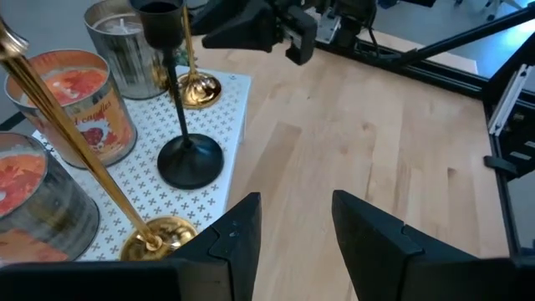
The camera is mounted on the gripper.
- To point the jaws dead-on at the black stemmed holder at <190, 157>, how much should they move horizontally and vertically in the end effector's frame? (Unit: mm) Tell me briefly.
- Shift 89 millimetres left and 40 millimetres down.
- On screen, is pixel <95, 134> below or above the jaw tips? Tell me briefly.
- In the picture, pixel <95, 134> is above the jaw tips.
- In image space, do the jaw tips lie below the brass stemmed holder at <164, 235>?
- No.
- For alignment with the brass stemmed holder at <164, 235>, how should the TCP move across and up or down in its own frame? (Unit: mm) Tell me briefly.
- Go 100 millimetres left and 89 millimetres down.
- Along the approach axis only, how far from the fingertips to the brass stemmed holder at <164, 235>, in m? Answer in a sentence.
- For the fingertips to be even with the brass stemmed holder at <164, 235>, the arm must advance 0.095 metres.
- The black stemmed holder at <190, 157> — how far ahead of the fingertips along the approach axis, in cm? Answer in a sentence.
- Projected onto the approach axis, the distance from the fingertips to the black stemmed holder at <190, 157> comes to 15.2 centimetres.
